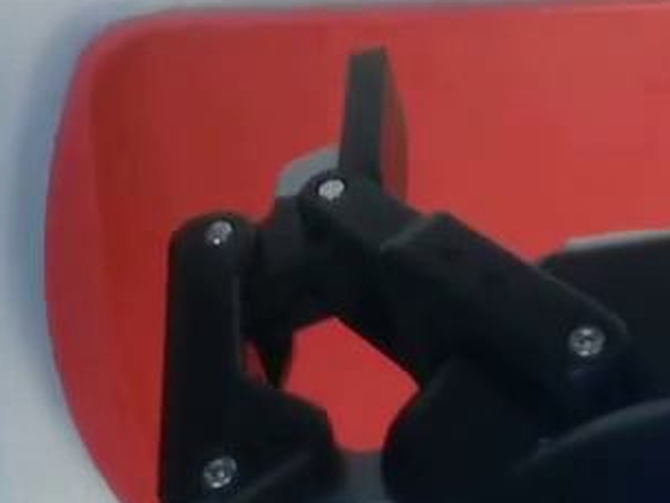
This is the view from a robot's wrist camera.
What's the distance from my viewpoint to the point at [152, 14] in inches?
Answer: Close to 16.5 inches.
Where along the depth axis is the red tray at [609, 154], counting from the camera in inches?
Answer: Roughly 17.7 inches from the viewpoint.
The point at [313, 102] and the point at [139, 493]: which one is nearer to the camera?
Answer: The point at [313, 102] is closest.
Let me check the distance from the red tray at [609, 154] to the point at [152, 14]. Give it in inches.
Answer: ~6.2 inches
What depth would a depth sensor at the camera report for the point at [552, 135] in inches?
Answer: 17.5 inches, roughly.
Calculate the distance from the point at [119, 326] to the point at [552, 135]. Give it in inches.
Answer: They're about 6.4 inches apart.
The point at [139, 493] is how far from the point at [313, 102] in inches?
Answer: 7.0 inches
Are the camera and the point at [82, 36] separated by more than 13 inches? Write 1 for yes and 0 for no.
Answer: 1
